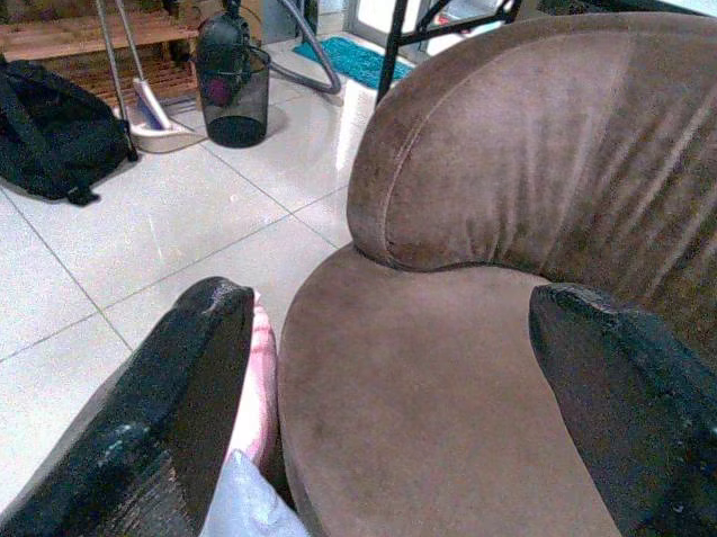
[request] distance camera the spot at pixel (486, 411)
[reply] Somewhere near 47.8cm.
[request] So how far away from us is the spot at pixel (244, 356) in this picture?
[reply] Estimated at 9.8cm.
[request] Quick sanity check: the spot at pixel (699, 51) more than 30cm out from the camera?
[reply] Yes
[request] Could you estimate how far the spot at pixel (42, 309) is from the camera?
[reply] 93.9cm.
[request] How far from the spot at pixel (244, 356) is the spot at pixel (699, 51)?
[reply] The distance is about 68.9cm.
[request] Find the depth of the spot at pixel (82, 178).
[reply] The depth is 118.6cm.
